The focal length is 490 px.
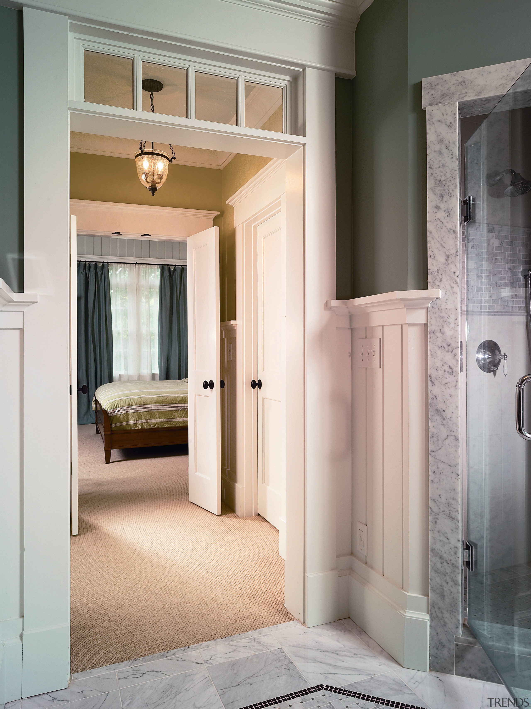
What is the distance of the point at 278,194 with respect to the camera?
119 inches

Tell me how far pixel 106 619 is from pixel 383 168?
234 cm

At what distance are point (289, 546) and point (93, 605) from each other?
100cm

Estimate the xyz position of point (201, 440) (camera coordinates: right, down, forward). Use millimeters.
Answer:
(-509, 679, 3879)

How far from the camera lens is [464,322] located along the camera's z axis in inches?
71.9

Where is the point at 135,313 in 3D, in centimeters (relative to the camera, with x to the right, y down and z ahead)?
(-227, -71, 852)

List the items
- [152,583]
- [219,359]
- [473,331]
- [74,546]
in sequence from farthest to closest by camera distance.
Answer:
[219,359], [74,546], [152,583], [473,331]

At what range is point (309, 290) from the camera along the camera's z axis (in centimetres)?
218

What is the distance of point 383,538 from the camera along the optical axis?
2031 mm

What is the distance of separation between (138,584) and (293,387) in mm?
1373

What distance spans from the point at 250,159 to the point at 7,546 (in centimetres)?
289

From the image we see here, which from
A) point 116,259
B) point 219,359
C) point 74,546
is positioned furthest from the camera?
point 116,259

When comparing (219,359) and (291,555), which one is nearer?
(291,555)

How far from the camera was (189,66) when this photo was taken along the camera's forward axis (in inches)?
80.1

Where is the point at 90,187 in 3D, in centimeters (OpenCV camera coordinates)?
(-141, -134, 394)

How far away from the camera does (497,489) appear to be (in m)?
1.60

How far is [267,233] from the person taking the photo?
11.1 ft

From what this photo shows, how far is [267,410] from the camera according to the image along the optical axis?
3.48 meters

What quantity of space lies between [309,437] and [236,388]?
167 cm

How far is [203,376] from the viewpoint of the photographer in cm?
380

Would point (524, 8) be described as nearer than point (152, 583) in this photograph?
Yes

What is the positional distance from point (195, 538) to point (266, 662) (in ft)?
4.56
